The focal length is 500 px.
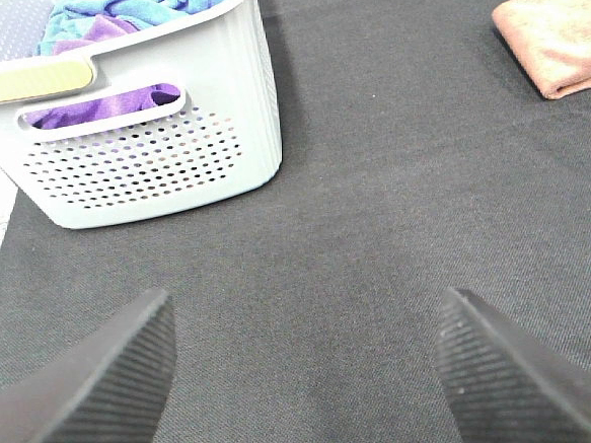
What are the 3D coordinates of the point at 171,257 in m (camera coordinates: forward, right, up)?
(0.446, -0.109, -0.032)

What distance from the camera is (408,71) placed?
54.9cm

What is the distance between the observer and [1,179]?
53.9cm

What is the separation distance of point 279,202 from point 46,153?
0.641 ft

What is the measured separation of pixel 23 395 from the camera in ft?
0.251

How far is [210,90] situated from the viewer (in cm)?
37.6

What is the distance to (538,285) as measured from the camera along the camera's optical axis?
14.92 inches

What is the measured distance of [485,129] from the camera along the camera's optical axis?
48.0 centimetres

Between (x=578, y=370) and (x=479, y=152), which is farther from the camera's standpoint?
(x=479, y=152)

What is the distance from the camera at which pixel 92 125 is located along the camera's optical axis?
37.4cm

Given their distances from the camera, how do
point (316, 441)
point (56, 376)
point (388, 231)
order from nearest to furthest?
point (56, 376), point (316, 441), point (388, 231)

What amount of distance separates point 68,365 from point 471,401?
76mm

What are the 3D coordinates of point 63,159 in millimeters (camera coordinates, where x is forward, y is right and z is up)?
(403, -185, 50)

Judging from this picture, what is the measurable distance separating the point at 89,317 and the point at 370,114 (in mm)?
327

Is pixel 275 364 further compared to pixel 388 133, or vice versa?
pixel 388 133

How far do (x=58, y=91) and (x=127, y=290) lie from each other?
17.5 cm

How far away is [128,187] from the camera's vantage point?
1.423ft

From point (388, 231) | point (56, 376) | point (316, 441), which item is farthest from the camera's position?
point (388, 231)

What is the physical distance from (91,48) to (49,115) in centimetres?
8.8

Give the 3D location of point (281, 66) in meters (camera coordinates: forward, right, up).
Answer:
(0.590, -0.017, 0.185)

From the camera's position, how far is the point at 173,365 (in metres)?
0.123

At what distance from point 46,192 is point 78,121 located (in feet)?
0.246

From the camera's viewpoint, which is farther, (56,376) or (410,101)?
(410,101)
